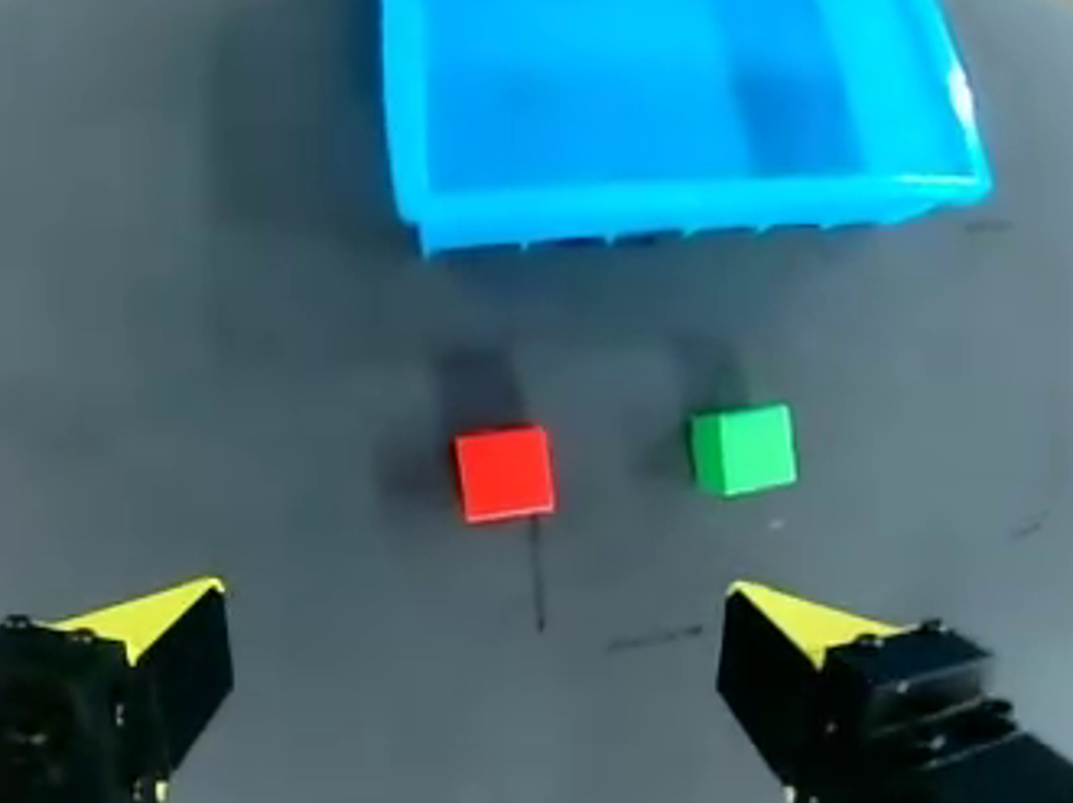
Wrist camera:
How much is the width of the red cube seen at [502, 466] in cm? Return JSON.

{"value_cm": 3.2}

Guess how far the blue plastic box is from the lens. I need it in cm. Return JSON.

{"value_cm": 27.6}

